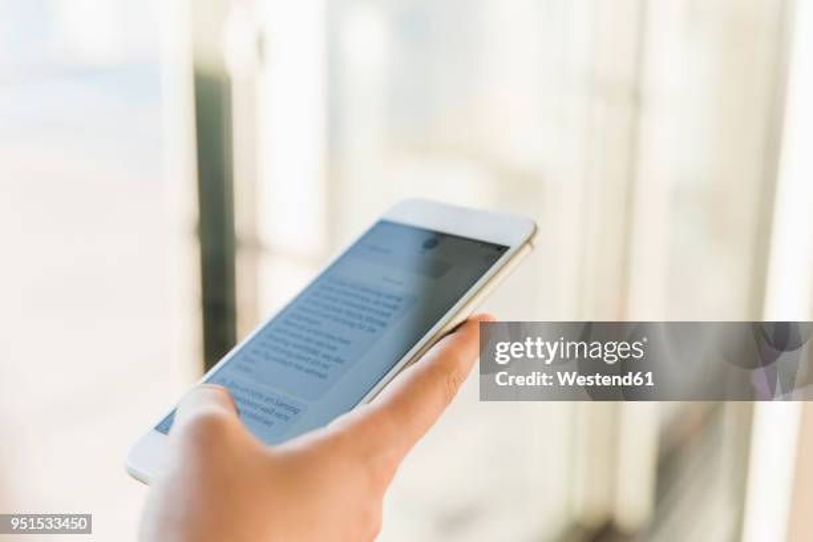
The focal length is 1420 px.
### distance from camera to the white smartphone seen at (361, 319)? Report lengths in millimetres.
around 392 mm

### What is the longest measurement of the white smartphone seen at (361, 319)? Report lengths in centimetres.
around 13.0 cm

